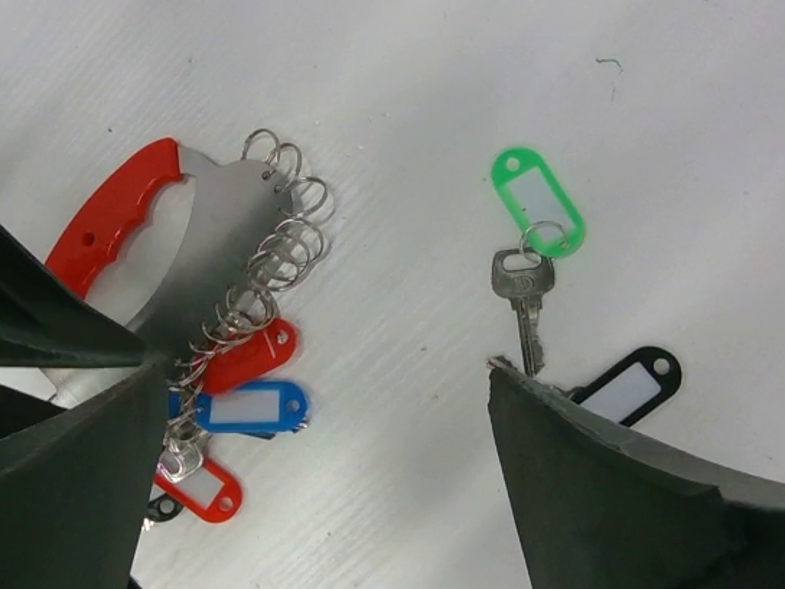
<question>Does the red-tagged key at [269, 350] lie left or right of the jaws? Tell me briefly.</question>
<answer>The red-tagged key at [269, 350]? left.</answer>
<question>How far does the green-tagged key at [551, 225] sit to either side of the jaws? A rough figure will do. Tell me briefly.</question>
<answer>For the green-tagged key at [551, 225]: 0.09 m right.</answer>
<question>If the hand keeps moving straight where it points, how far until the fingertips are level with the red-tagged key at [269, 350]? A rough figure will do. Tell me briefly.</question>
<answer>About 0.06 m, forward only.</answer>
<question>how far do I still have to push forward to be even with the green-tagged key at [551, 225]
A rough figure will do. Tell me briefly.</question>
<answer>0.09 m from the fingertips.</answer>
<question>Distance from the jaw tips to the red handle at [90, 244] along the approach axis? A rough figure will do. Tell me briefly.</question>
<answer>0.11 m.</answer>
<question>Left/right offset of the red handle at [90, 244] with respect to the end effector? A rough figure will do. Tell me briefly.</question>
<answer>Looks like 0.11 m left.</answer>
